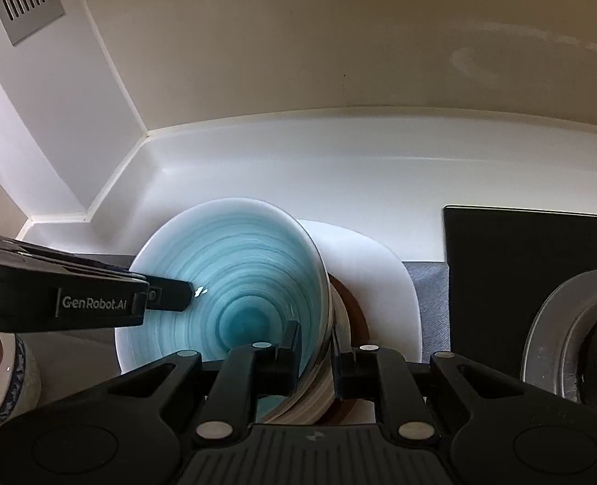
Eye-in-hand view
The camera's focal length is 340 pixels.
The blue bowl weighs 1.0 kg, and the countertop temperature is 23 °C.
[request] Could you check if the spot at pixel (27,180) is closer to the camera than 70 centimeters?
[reply] yes
[request] From the camera's point of view, is the spot at pixel (167,52) or the black stove near (549,265) farther away?
[reply] the spot at pixel (167,52)
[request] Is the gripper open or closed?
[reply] Nearly closed, around the bowl's rim
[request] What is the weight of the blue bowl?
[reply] 1.0 kg
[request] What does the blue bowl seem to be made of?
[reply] It seems to be made of glazed ceramic.
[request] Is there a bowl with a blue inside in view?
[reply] Yes, there is a bowl with a light blue inside near the middle of the photo.
[request] distance from camera to the spot at pixel (60,221) in cm?
[reply] 35.6 centimeters
